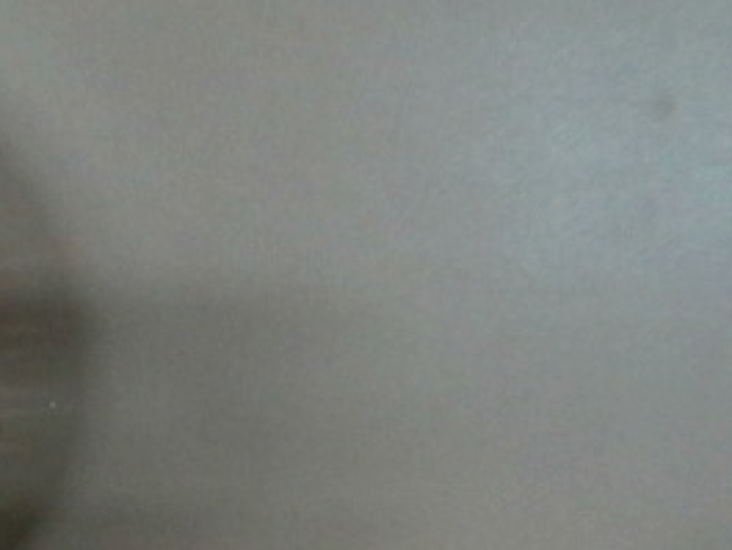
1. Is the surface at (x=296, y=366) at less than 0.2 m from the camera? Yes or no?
No
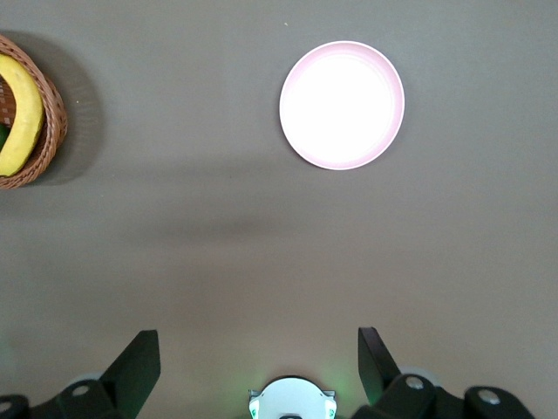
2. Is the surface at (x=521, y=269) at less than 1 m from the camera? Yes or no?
Yes
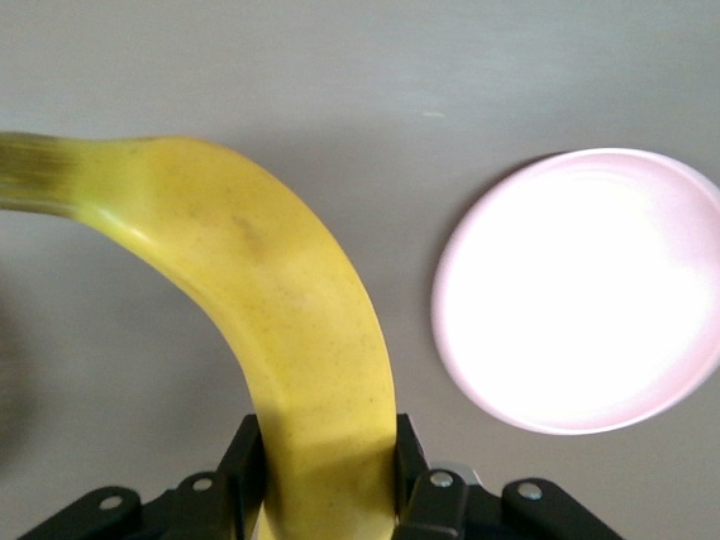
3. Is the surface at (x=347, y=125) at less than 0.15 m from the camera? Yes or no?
No
